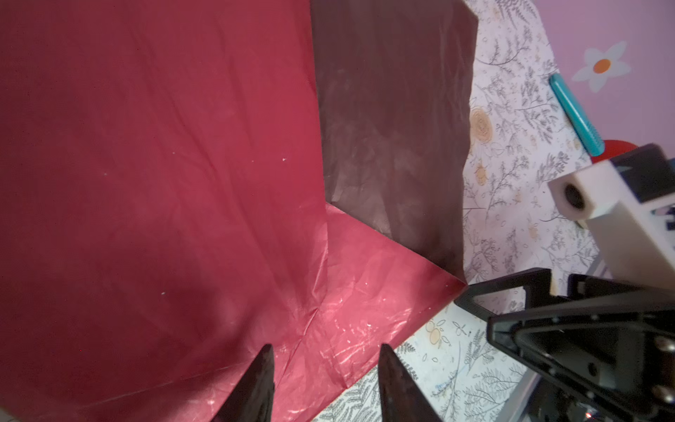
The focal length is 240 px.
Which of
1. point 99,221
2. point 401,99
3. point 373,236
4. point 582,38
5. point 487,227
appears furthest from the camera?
point 582,38

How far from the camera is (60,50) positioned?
0.393ft

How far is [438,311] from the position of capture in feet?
0.630

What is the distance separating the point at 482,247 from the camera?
24.6cm

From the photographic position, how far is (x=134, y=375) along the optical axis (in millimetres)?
120

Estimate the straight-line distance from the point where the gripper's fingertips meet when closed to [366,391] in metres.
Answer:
0.109

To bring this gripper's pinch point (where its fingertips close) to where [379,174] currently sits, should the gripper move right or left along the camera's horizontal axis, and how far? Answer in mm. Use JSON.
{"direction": "right", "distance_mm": 44}

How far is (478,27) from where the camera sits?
28.6cm

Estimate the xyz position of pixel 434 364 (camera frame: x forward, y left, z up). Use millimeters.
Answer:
(203, -92, -115)

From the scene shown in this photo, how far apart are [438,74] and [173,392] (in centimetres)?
32.4

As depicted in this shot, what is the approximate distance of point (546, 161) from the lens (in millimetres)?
321

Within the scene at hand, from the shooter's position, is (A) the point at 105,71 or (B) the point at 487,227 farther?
(B) the point at 487,227

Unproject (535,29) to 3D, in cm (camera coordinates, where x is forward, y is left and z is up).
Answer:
(35.0, -30.8, 26.6)

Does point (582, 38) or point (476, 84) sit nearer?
point (476, 84)

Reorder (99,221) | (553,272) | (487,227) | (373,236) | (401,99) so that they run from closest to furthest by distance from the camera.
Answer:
(99,221) < (373,236) < (401,99) < (487,227) < (553,272)

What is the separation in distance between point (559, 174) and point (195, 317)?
0.463 m

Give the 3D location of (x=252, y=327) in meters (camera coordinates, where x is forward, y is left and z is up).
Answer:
(0.145, 0.046, -0.061)

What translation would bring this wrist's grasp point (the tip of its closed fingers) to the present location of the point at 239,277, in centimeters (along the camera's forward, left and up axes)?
(5.0, 5.3, 1.9)

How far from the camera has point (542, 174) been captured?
12.33 inches

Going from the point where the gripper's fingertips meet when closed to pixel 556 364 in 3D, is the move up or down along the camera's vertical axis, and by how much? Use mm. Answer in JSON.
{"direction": "down", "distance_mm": 24}

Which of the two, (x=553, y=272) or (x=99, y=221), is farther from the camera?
(x=553, y=272)

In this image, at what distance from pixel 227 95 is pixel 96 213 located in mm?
91

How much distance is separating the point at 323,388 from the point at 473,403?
0.523ft

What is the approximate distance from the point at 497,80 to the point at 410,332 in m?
0.305

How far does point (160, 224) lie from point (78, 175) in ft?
0.138

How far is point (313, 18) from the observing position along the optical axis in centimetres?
18.4

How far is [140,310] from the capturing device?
0.124 meters
